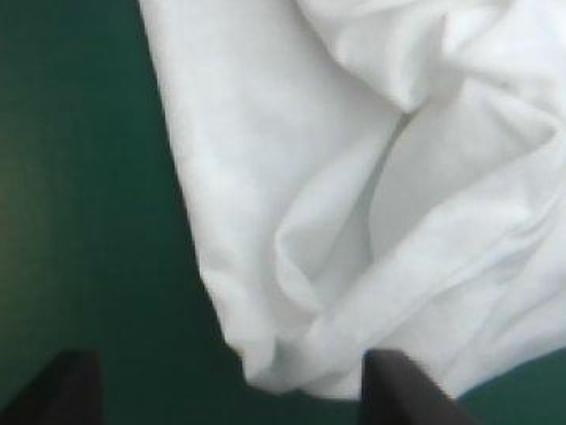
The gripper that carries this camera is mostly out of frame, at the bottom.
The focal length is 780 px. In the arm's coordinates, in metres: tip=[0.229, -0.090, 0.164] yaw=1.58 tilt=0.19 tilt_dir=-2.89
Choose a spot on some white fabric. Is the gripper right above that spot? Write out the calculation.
White fabric: pixel (448, 77)
Where the gripper would land: (247, 266)
Offset right in the picture: about 0.048 m
Offset up in the picture: about 0.047 m
Picture right, in the arm's axes = (cos(yaw), sin(yaw)) = (cos(1.58), sin(1.58)) = (-0.009, 1.000)
Picture up, in the arm's axes = (-sin(yaw), cos(yaw)) = (-1.000, -0.009)
Move = offset right * picture right + offset up * picture up = 0.048 * (-0.009, 1.000) + 0.047 * (-1.000, -0.009) = (-0.047, 0.048) m
Target = tip + move = (0.229, -0.090) + (-0.047, 0.048) = (0.182, -0.042) m
Distance to move = sqrt((-0.047)^2 + 0.048^2) = 0.067 m
Lined up (within 0.02 m)? 0.067 >= 0.02, so no
